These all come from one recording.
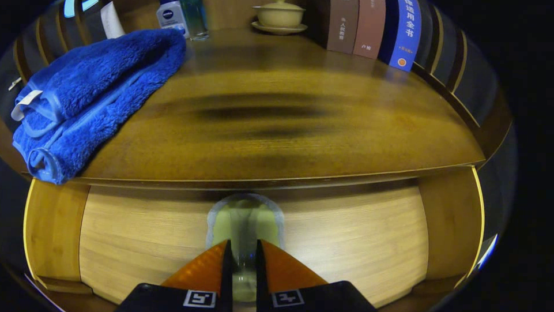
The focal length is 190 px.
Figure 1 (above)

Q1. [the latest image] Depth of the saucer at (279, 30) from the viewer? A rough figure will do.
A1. 22 cm

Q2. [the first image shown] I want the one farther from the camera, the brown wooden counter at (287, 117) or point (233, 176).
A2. the brown wooden counter at (287, 117)

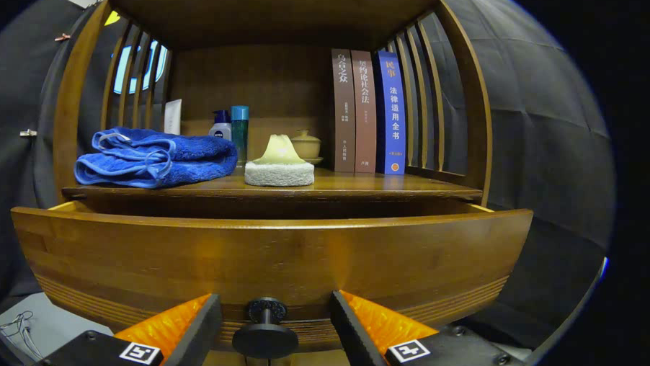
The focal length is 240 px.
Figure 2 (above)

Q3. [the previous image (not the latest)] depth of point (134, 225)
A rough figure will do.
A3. 15 cm

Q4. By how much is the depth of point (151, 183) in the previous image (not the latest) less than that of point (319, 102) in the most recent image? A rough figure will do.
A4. 46 cm

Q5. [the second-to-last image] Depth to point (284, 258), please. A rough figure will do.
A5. 10 cm

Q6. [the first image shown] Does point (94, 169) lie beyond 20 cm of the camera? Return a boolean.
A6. false

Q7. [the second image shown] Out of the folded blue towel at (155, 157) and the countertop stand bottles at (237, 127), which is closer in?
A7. the folded blue towel

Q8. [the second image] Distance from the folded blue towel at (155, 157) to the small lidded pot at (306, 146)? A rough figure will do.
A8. 29 cm

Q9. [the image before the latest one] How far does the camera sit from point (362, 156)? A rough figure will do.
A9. 10 cm

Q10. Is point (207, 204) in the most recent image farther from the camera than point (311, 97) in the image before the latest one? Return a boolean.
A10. true

